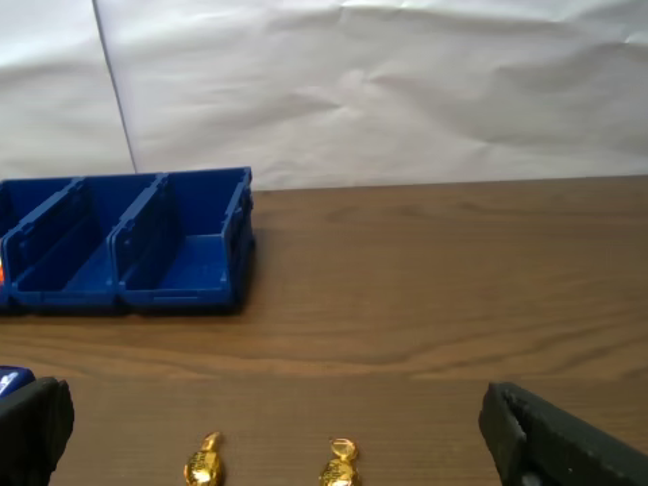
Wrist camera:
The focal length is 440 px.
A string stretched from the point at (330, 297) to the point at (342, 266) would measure 5.2 centimetres.
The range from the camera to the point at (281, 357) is 33.9 centimetres.
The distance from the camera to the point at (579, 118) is 56.4 centimetres.
